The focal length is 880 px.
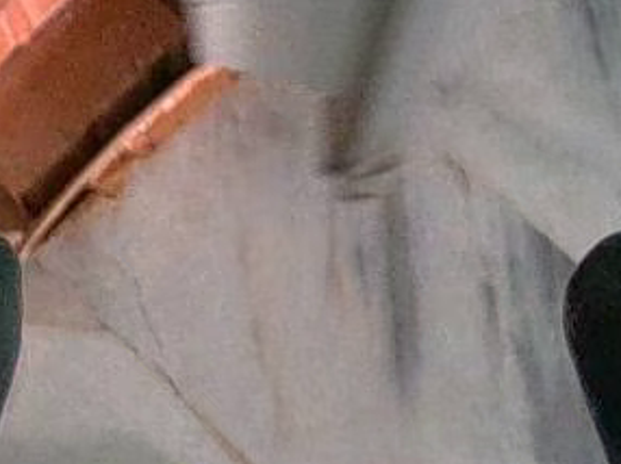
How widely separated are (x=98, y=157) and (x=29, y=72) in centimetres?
9.9

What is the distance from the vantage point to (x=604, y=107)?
2.660 ft

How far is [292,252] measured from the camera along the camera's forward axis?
736 millimetres

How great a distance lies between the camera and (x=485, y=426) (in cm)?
71.1

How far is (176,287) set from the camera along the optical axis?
0.72 meters

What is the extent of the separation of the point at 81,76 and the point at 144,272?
166mm

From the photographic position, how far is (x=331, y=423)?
69.9 centimetres

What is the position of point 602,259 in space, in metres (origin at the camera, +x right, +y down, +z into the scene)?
(0.032, 0.003, 0.102)

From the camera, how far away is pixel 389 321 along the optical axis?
28.69 inches

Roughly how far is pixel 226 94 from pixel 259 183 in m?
0.09

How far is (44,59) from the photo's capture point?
2.249ft

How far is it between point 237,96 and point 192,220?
4.69 inches

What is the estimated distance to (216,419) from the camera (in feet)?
2.27

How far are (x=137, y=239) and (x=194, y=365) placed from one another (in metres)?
0.12

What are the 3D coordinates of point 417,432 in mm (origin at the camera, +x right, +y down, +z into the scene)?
(83, 159, 704)

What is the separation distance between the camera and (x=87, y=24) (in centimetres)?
69.6

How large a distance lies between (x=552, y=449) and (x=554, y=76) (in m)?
0.33

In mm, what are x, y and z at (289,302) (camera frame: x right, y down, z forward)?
(-18, 58, 724)
